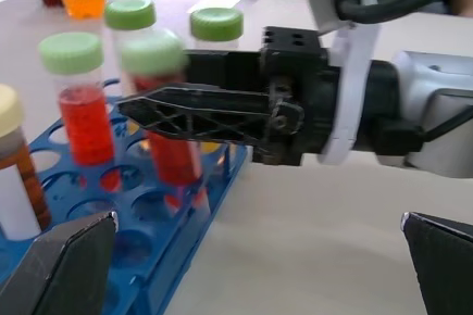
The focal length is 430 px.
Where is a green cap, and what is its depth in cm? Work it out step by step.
Pixel: (67, 52)
Opposite edges: (40, 53), (102, 53)
Apparent size = 102 - 40 = 62 px
Actual size ~ 3.3 cm
Distance from the camera = focal length * actual size / apparent size = 430 * 3.3 / 62 = 22.9 cm
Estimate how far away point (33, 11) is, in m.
0.702
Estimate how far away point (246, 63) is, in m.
0.235
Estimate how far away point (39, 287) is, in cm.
6.6
